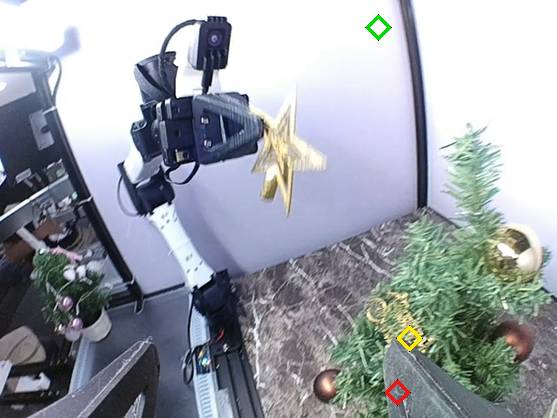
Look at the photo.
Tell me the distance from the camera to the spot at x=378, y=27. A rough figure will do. 28 in
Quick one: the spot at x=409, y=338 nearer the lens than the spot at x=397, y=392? no
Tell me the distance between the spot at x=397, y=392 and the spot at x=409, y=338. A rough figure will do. 6 in
